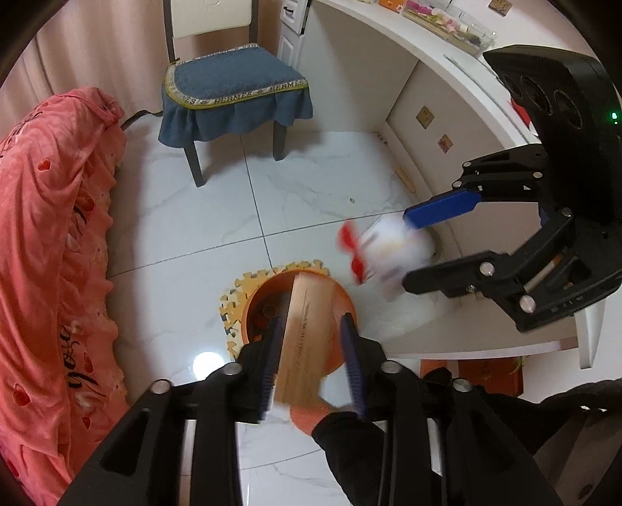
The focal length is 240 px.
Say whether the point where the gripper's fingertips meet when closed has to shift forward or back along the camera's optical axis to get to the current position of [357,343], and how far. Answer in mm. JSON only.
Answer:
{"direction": "back", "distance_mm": 39}

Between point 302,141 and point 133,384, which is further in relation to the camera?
point 302,141

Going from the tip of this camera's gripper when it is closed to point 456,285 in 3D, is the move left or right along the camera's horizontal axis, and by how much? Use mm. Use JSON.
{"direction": "right", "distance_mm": 73}

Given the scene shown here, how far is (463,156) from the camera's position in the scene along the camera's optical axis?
2.367 ft

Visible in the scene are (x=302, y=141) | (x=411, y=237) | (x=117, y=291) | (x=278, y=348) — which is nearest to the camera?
(x=278, y=348)

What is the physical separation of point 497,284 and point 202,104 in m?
0.723

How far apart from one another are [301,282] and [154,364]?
30.43 inches

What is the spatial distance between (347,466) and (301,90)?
1.011 m

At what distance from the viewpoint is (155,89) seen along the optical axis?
80.1 cm

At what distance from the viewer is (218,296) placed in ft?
2.408

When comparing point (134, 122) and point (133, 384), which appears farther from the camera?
point (134, 122)

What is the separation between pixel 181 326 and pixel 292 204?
59.1 centimetres

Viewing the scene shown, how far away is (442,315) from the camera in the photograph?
0.840 metres

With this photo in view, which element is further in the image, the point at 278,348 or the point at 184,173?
the point at 184,173

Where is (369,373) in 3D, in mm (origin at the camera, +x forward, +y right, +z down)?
(75, 21, 36)

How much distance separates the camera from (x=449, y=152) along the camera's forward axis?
30.75 inches

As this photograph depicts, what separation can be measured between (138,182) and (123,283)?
0.454 metres

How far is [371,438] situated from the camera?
1.383 ft

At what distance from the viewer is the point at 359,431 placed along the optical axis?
47.3 cm

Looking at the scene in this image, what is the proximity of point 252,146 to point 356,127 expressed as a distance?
1.806ft

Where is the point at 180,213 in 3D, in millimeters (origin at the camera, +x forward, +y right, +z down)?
(799, -485, -206)

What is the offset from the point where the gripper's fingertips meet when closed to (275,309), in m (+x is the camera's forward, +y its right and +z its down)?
(0.528, -0.094, 0.082)

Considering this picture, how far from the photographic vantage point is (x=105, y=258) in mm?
609

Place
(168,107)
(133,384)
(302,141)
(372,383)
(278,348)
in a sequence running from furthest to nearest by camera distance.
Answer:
(302,141) > (133,384) > (168,107) > (278,348) > (372,383)

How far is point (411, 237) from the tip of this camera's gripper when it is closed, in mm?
90

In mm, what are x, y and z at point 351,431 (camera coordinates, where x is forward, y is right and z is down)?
(480, 104, 400)

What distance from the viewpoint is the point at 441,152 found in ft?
2.706
